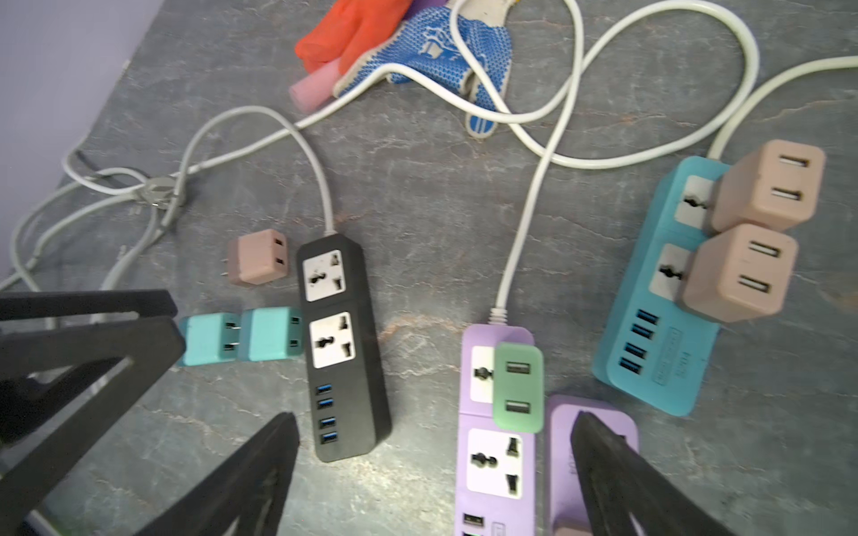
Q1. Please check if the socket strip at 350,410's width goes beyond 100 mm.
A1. No

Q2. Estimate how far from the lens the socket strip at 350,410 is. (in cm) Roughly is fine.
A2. 22 cm

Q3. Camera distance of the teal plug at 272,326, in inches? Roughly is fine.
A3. 10 in

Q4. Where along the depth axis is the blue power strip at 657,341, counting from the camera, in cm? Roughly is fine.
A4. 19 cm

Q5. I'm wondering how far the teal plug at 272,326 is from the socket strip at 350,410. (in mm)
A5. 96 mm

